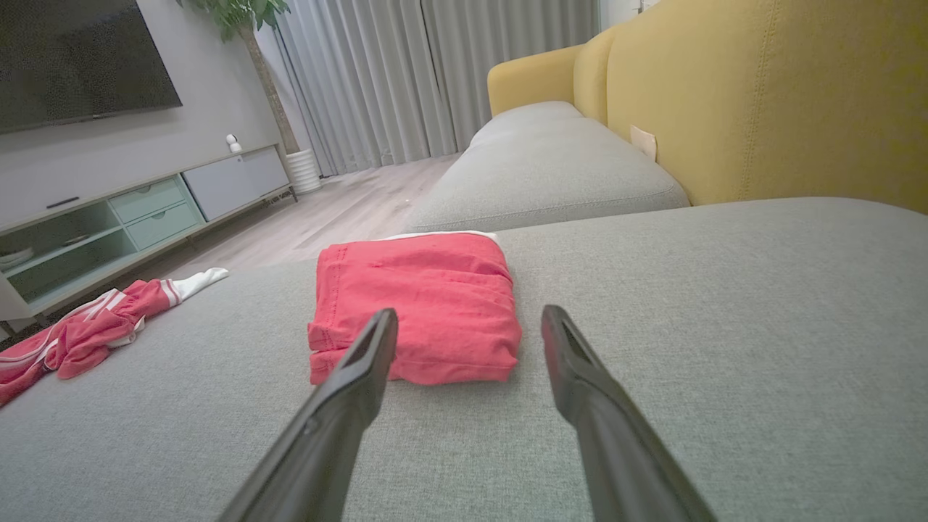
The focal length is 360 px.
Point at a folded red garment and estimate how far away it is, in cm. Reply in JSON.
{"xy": [414, 311], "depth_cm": 24.1}
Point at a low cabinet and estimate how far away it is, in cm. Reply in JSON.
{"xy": [109, 210], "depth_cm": 173.1}
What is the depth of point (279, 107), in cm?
319.5
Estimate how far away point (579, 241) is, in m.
0.39
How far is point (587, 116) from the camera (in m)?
1.78
